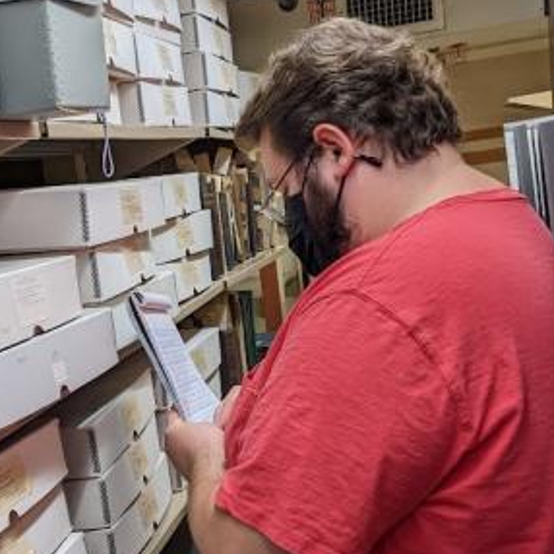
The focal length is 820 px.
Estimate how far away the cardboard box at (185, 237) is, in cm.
242.6
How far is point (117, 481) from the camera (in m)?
1.68
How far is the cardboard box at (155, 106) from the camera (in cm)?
237.9
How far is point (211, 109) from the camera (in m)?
2.94
